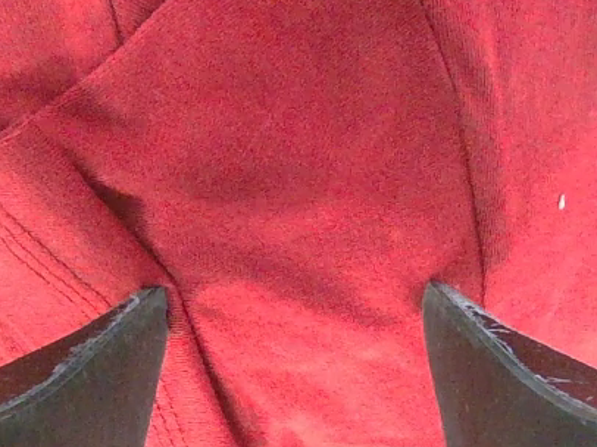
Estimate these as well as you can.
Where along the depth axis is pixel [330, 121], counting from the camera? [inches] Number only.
5.1
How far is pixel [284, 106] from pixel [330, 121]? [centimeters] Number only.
1.1
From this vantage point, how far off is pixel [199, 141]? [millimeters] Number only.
128
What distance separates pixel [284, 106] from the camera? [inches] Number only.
5.1
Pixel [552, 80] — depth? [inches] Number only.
5.3
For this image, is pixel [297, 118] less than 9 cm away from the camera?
No
